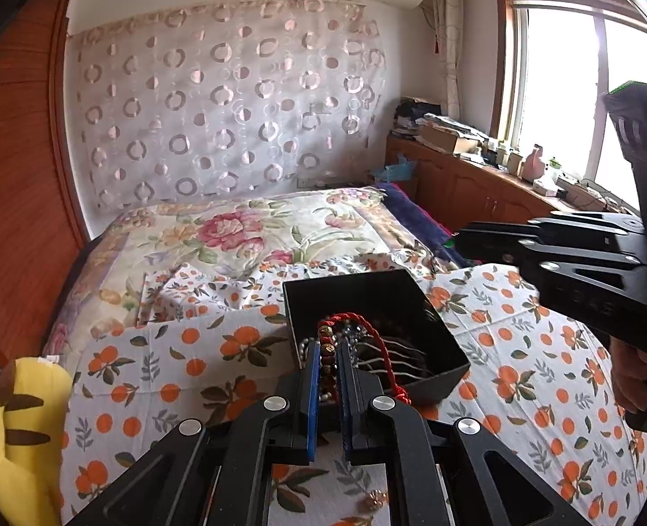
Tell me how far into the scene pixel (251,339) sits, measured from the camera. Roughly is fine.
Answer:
Around 26 cm
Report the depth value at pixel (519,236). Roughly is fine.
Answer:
Around 12 cm
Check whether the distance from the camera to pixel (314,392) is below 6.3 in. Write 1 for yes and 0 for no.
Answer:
1
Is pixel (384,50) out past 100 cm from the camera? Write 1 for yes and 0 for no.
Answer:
1
